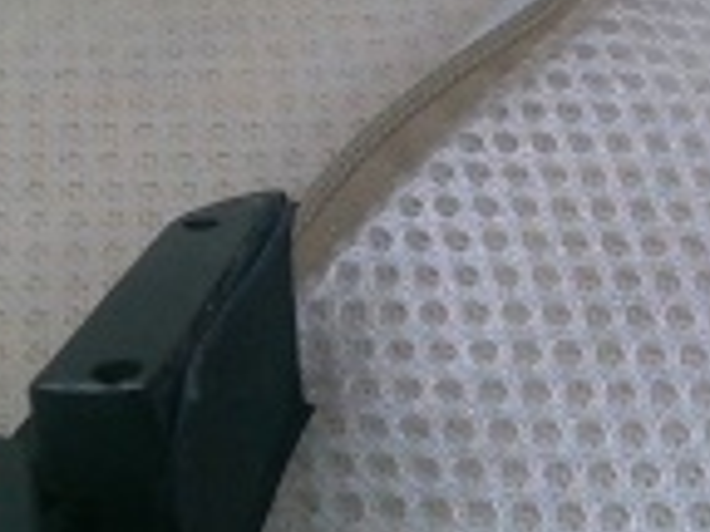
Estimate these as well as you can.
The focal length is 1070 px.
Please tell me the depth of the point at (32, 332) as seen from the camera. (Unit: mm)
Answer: 108
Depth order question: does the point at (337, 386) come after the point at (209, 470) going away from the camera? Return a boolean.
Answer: True
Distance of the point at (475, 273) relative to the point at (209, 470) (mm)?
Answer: 46
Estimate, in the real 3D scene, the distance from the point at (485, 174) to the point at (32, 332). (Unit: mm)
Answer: 49
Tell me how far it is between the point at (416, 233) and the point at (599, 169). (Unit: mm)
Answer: 22
